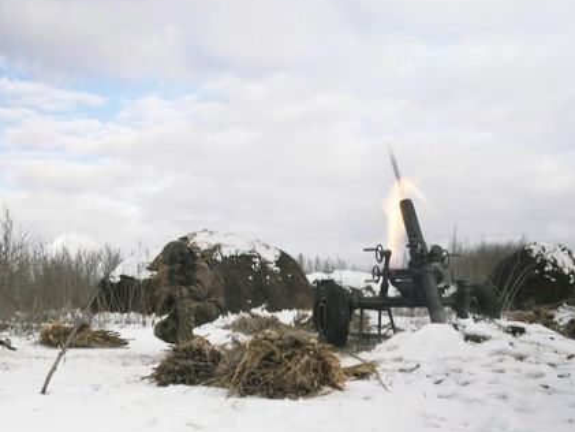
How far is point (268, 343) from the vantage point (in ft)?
17.9

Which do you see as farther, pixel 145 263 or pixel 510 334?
pixel 145 263

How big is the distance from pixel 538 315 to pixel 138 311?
7.62 metres

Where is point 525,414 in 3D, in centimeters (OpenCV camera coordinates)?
(151, 127, 414)

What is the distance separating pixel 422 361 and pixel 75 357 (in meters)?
3.96

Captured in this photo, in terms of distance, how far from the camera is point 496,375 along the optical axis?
552 cm

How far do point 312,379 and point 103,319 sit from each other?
776 cm

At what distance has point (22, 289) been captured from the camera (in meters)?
13.3

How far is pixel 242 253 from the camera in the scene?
13.6 metres

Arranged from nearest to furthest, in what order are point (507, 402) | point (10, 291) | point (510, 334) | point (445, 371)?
point (507, 402)
point (445, 371)
point (510, 334)
point (10, 291)

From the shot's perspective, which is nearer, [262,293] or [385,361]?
[385,361]

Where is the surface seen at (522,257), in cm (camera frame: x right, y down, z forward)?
(488, 87, 1360)

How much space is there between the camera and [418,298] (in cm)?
833

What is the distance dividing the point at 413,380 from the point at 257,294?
787cm

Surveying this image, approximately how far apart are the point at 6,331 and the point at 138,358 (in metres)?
4.22

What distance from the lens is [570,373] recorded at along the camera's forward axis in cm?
542

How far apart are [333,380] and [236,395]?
79 cm

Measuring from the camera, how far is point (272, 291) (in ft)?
43.8

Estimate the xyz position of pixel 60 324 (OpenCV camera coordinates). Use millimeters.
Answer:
(-3178, 1523, 8983)

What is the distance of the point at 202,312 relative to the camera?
24.3 ft

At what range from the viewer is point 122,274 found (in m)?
13.5

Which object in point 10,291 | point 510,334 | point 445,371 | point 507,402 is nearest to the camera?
point 507,402
